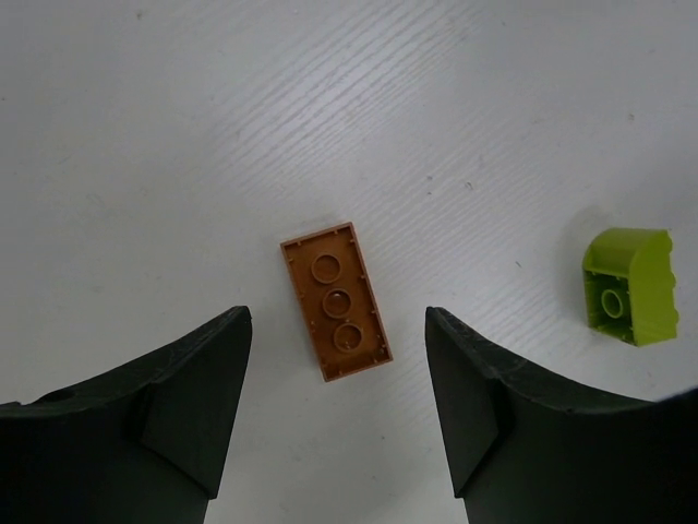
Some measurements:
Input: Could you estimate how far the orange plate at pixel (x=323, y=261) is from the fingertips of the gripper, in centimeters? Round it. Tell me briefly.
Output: Estimated at 4 cm.
